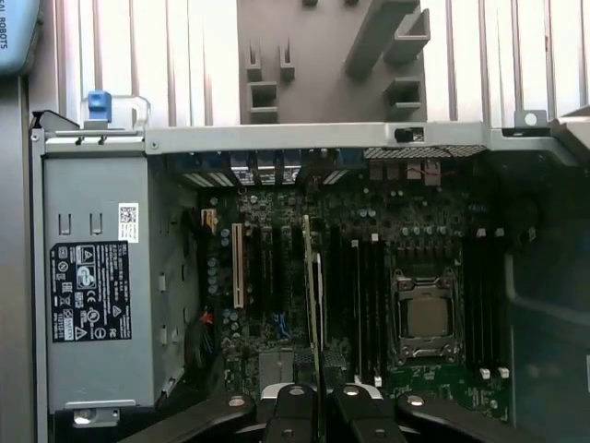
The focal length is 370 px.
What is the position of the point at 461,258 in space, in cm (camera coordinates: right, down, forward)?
(18.3, 3.5, 39.6)

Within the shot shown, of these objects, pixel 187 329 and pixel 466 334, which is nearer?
pixel 187 329

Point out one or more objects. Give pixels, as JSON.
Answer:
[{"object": "stick", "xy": [311, 278]}]

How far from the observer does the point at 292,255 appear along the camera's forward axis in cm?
38.7

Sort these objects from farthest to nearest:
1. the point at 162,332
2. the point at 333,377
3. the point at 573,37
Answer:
the point at 573,37 > the point at 162,332 > the point at 333,377

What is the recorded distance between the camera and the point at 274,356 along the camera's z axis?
38.0cm

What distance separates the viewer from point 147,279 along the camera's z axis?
23.8 centimetres

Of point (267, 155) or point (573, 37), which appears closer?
point (267, 155)

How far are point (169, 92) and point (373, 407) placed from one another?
0.393 metres

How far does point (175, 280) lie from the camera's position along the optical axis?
300 mm

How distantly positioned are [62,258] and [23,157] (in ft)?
0.776

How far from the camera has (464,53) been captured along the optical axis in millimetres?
419

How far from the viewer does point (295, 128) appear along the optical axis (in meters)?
0.237

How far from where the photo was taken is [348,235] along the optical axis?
0.389m

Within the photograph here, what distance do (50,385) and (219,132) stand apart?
0.643 ft

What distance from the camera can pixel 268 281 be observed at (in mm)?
385

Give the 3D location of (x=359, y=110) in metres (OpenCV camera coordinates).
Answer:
(0.073, -0.130, 0.406)

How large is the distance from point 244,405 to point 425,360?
13.39 inches
